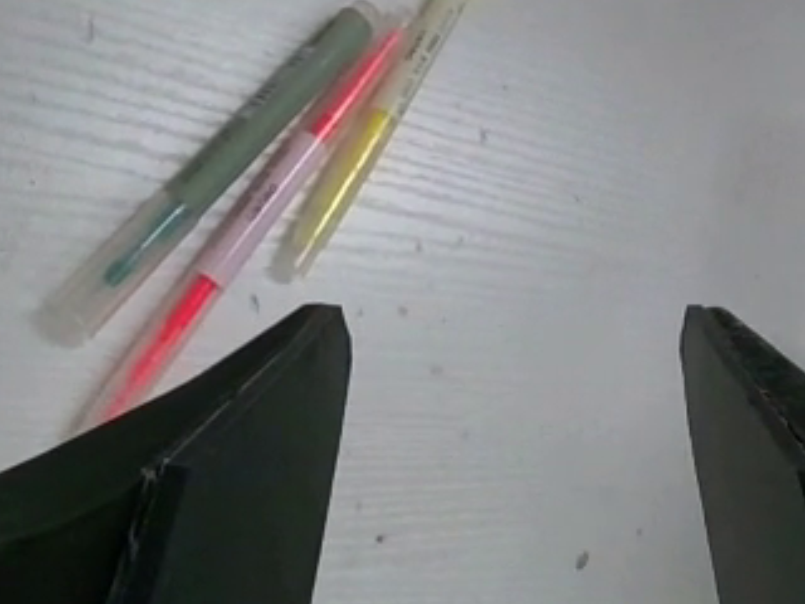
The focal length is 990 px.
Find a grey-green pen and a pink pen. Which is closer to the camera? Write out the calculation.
Grey-green pen: pixel (104, 280), depth ≈ 23.8 cm
Pink pen: pixel (300, 154), depth ≈ 27.1 cm
Comparison: 23.8 < 27.1
Answer: grey-green pen
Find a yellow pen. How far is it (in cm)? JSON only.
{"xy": [350, 167], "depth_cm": 27.9}
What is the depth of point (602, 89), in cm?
34.1
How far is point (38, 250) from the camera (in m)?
0.231
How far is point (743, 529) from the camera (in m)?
0.105
